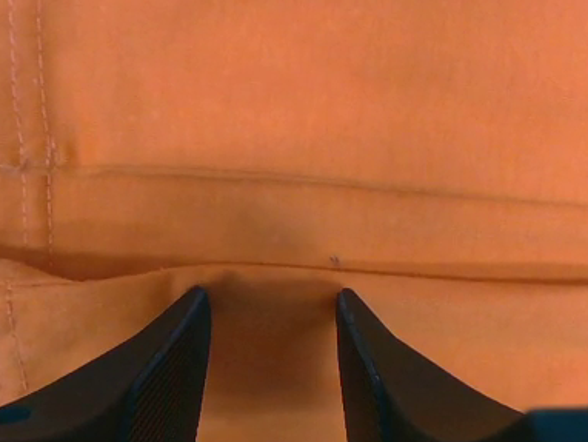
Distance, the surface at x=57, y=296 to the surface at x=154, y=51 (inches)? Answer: 2.5
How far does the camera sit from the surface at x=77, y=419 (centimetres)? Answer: 7.2
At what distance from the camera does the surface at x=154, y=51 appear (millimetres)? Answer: 142
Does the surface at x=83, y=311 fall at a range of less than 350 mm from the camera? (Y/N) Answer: Y.
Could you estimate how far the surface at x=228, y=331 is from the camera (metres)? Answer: 0.153
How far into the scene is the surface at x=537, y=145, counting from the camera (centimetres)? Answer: 15.2
